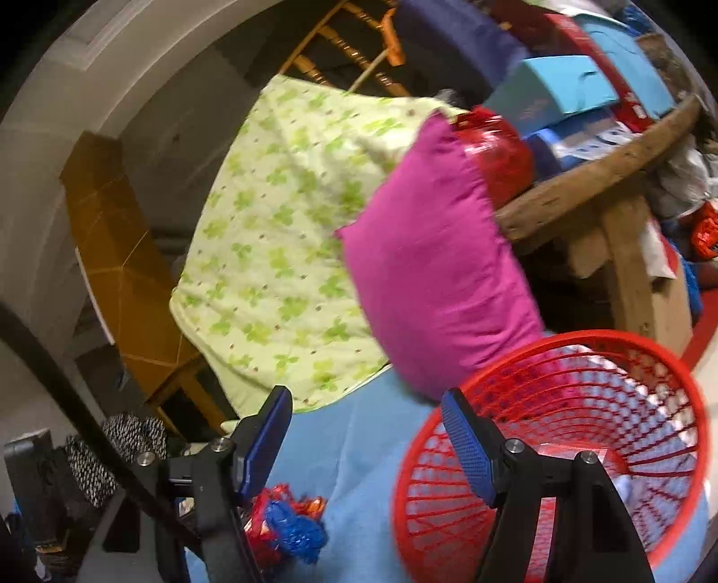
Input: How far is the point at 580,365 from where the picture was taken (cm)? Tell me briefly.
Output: Along the camera's viewing axis, the point at 580,365 is 20.0 cm out.
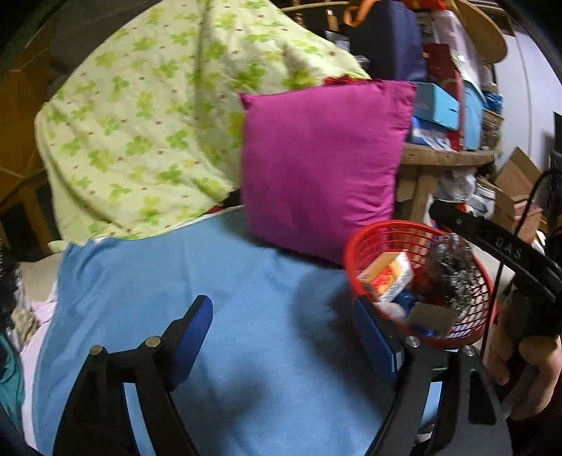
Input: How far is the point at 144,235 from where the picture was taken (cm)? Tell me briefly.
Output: Along the camera's viewing axis, the point at 144,235 is 70.5 cm out.
